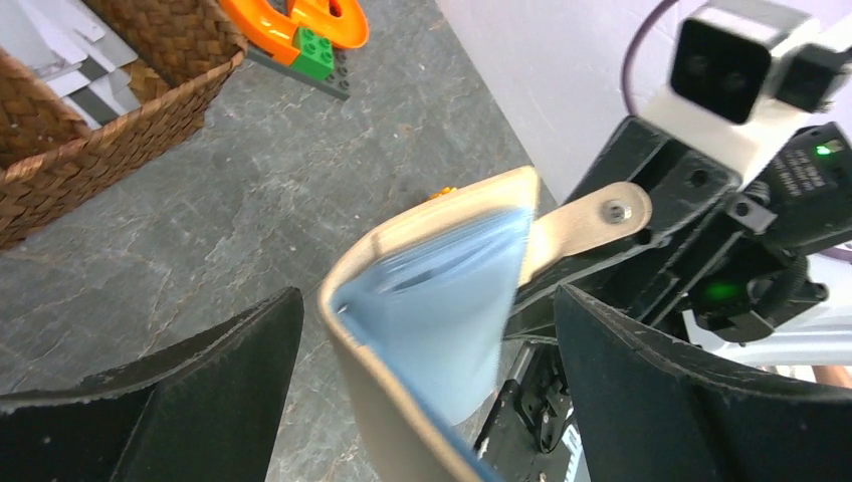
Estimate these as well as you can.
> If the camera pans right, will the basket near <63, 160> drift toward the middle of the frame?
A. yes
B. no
B. no
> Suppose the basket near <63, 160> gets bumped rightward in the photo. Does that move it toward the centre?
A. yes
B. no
A. yes
